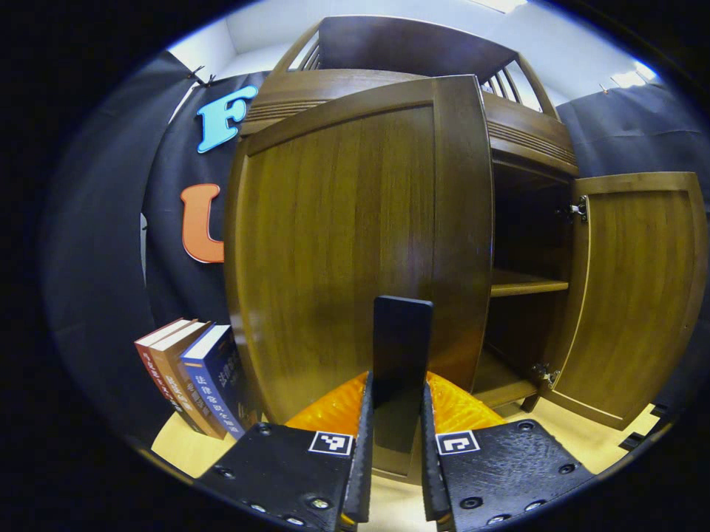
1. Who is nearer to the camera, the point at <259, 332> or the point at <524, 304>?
point at <259, 332>
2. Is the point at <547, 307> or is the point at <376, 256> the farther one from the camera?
point at <547, 307>
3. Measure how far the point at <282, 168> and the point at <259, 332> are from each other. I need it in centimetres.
19.0
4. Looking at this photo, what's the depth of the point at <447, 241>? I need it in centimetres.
13.0
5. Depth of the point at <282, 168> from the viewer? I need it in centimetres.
19.1
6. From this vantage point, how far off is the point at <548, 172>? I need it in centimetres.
26.0
